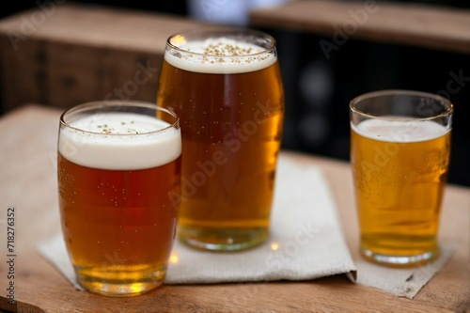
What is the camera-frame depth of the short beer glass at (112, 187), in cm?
105.6
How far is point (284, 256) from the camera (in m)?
1.128
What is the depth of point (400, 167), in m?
1.103
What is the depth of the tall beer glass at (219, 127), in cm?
111.5
